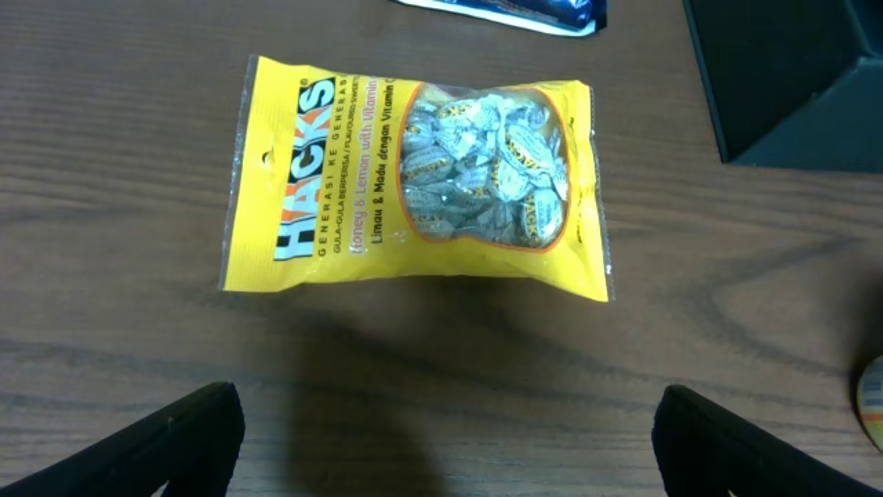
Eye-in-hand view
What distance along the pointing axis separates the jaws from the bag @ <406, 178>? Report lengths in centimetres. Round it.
Approx. 11 cm.
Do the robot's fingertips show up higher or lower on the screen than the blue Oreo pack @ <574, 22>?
Lower.
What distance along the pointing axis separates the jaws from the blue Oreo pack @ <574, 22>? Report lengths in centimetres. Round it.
Approx. 22 cm.
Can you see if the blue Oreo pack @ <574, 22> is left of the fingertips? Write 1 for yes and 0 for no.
0
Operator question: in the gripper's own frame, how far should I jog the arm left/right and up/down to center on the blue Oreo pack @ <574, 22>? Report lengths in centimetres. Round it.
8 cm to the right; 8 cm up.
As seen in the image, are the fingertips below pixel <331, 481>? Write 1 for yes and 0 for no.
0.
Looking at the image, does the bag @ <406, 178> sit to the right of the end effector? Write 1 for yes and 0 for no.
0
